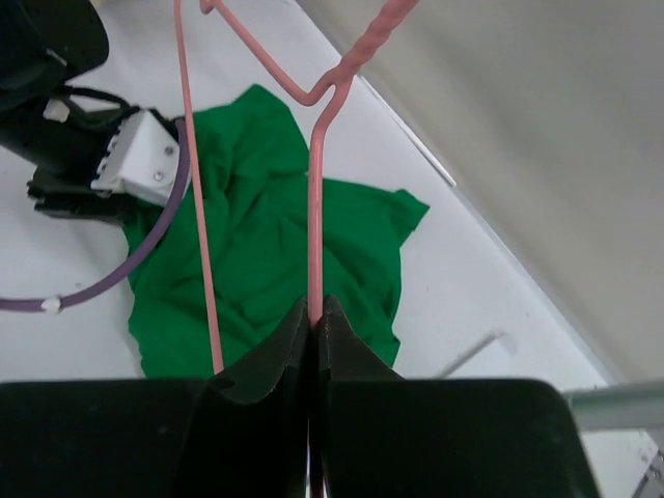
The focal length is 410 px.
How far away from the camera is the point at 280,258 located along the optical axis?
0.481 m

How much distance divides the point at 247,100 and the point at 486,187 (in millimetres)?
366

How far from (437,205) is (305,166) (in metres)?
0.202

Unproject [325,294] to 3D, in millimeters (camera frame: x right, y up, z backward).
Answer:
(-10, -48, -466)

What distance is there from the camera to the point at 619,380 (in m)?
0.573

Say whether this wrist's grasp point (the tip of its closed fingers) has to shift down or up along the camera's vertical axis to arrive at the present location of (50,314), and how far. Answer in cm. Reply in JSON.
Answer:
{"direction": "down", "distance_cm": 4.2}

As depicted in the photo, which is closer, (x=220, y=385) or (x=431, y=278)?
(x=220, y=385)

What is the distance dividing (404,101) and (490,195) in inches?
7.93

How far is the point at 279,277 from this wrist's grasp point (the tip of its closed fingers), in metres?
0.326

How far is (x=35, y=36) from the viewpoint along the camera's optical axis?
0.692ft

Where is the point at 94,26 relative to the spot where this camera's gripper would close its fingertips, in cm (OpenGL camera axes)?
(-13.7, 15.3, -9.2)

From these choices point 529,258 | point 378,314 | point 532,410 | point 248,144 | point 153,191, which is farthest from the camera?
point 529,258

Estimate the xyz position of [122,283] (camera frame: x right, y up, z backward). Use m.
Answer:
(-0.219, -0.033, -0.424)

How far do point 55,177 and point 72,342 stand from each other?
16.6 centimetres

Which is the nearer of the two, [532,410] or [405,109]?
[532,410]

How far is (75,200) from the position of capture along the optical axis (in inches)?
12.85

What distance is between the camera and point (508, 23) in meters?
0.473

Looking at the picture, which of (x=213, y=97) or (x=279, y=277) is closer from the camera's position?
(x=279, y=277)

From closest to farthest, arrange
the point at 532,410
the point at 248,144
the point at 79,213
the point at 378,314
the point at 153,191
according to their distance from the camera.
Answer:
the point at 532,410, the point at 153,191, the point at 79,213, the point at 378,314, the point at 248,144

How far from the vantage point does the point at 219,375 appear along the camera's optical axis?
8.0 cm

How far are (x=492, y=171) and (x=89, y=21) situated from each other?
510 mm

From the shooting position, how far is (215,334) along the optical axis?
0.378 m

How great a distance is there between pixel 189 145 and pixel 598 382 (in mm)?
596

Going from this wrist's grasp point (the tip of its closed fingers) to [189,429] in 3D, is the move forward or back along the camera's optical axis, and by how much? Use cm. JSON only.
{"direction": "back", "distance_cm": 11.7}

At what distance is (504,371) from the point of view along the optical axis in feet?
1.672

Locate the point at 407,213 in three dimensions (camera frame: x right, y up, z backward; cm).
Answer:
(9.8, 5.2, -55.0)

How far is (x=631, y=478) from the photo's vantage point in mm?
514
